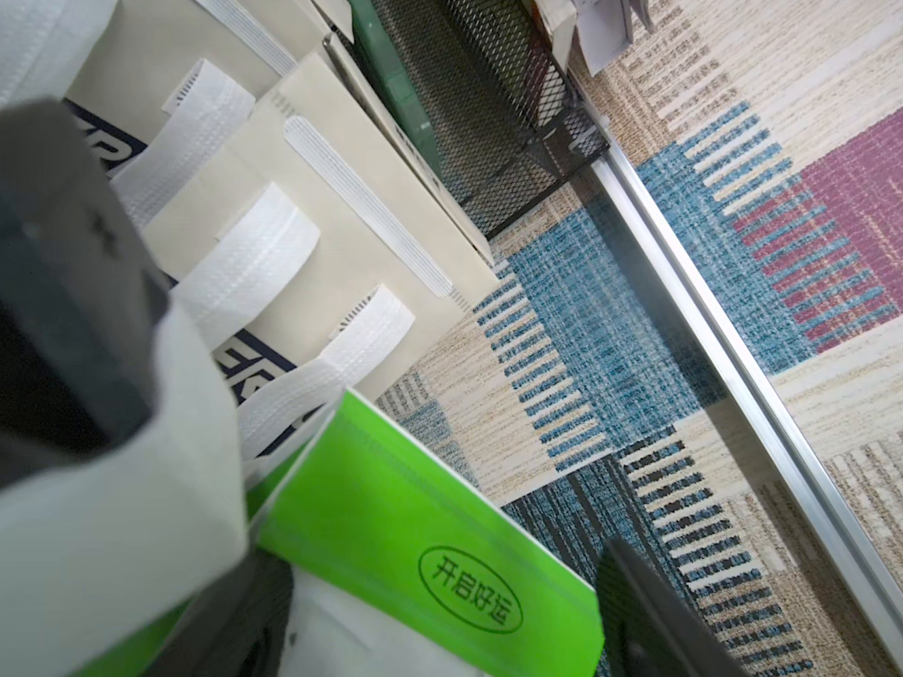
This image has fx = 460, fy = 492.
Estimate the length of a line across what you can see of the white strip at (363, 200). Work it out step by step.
Physical size ≈ 9.4 cm
Opposite edges: (287, 119), (449, 293)
Size in pixels = √((449 - 287)² + (293 - 119)²) = 238 px
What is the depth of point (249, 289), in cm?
15.8
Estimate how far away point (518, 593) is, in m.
0.113
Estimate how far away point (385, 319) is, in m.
0.200
